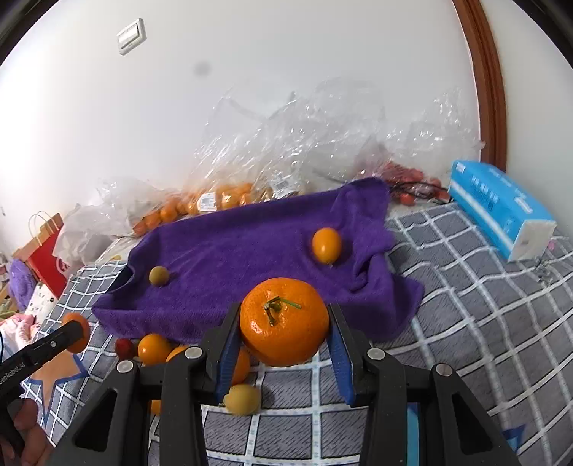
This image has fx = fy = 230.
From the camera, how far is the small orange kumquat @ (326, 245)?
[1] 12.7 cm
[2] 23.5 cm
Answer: 2
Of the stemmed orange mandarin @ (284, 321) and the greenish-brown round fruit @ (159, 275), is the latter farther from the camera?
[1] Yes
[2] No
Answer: 1
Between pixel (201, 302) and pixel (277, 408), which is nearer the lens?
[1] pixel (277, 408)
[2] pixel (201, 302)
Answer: 1
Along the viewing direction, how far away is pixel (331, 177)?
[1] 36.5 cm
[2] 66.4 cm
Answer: 1
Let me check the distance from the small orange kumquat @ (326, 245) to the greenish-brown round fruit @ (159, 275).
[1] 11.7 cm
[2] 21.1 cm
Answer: 2
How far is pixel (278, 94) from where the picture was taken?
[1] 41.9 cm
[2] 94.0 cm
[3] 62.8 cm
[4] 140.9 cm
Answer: 1
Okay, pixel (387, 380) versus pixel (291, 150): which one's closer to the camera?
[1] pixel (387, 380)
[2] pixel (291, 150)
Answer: 1
